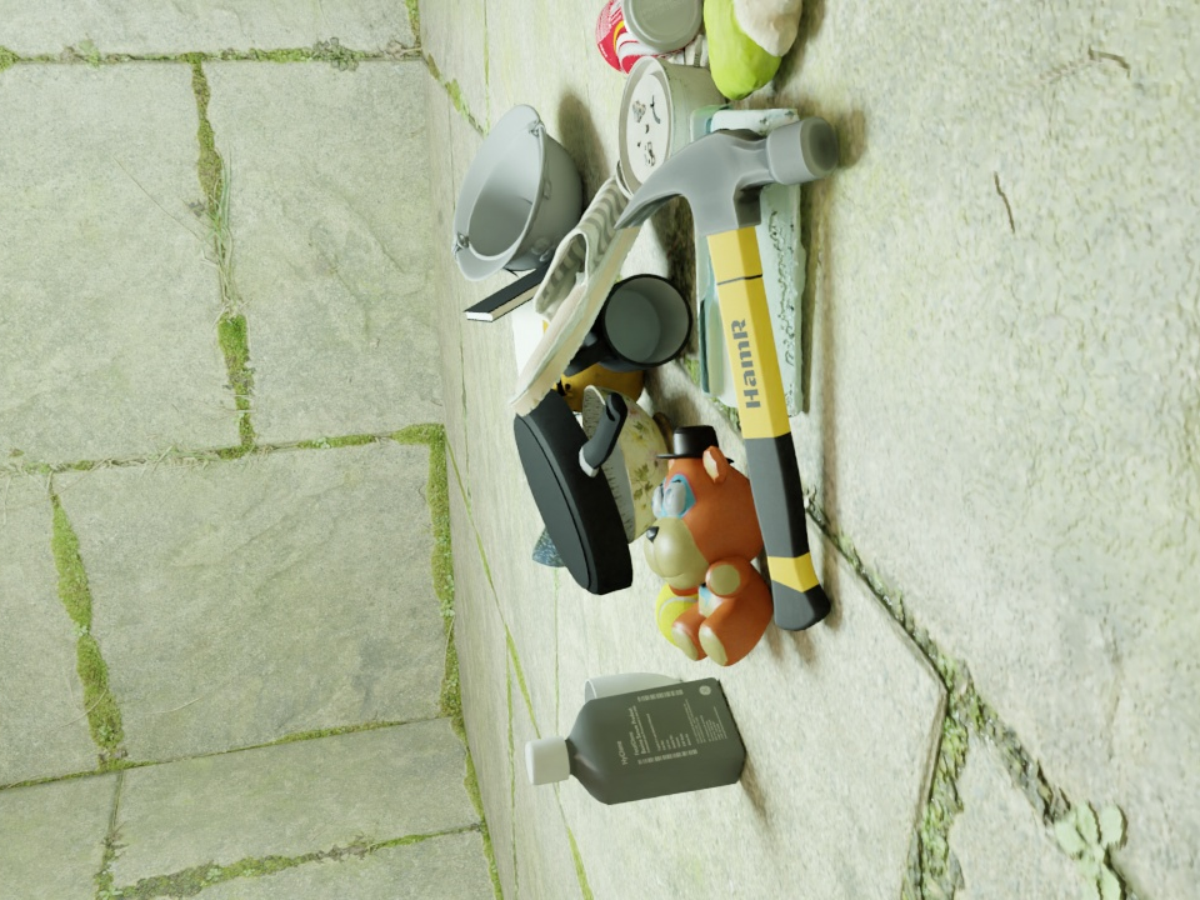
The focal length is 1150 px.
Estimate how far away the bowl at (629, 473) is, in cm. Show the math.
Edge pixels: (588, 386), (645, 531)
True size ≈ 14.1 cm
Size in the image = √((645 - 588)² + (531 - 386)²) = 156 px
Depth = focal length · true size / size in the image = 1150 · 14.1 / 156 = 103.9 cm
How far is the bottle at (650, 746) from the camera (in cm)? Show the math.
Edge pixels: (526, 760), (737, 725)
True size ≈ 18.0 cm
Size in the image = √((737 - 526)² + (760 - 725)²) = 214 px
Depth = focal length · true size / size in the image = 1150 · 18.0 / 214 = 96.7 cm
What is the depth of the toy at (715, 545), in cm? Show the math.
Edge pixels: (680, 428), (724, 665)
True size ≈ 17.9 cm
Size in the image = √((724 - 680)² + (665 - 428)²) = 241 px
Depth = focal length · true size / size in the image = 1150 · 17.9 / 241 = 85.4 cm
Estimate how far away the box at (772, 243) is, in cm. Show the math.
Edge pixels: (727, 107), (733, 409)
True size ≈ 20.4 cm
Size in the image = √((733 - 727)² + (409 - 107)²) = 302 px
Depth = focal length · true size / size in the image = 1150 · 20.4 / 302 = 77.7 cm
